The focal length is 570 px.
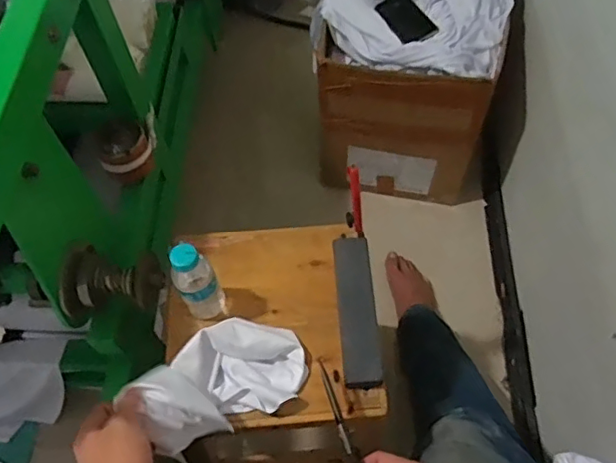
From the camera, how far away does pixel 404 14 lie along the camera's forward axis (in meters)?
1.221

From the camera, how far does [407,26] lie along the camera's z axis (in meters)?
1.204

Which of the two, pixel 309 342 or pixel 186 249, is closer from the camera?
pixel 186 249

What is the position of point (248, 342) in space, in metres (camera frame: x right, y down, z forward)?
(-0.075, 0.140, 0.720)

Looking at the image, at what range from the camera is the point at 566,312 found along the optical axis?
102.6cm

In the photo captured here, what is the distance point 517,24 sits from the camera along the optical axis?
4.344ft

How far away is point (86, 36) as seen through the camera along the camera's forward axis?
0.792m

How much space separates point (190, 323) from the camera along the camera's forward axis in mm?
773

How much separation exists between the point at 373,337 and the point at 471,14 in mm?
782

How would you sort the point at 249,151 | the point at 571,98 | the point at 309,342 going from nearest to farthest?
the point at 309,342
the point at 571,98
the point at 249,151

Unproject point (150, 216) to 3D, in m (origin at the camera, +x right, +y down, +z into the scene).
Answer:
(-0.269, -0.026, 0.977)

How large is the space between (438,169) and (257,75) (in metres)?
0.879

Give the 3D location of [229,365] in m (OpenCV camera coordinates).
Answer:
(-0.098, 0.167, 0.711)

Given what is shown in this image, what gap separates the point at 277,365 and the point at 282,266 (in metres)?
0.149

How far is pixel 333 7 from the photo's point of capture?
1.209 metres

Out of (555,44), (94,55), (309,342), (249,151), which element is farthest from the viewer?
(249,151)

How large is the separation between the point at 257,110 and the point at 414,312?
117.2 centimetres

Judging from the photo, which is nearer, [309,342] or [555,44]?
[309,342]

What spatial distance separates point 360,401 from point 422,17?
2.827 ft

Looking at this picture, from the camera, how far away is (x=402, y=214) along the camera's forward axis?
4.826 feet

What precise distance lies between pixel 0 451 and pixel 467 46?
1.238m

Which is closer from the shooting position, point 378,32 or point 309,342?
point 309,342

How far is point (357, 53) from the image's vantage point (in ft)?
3.952
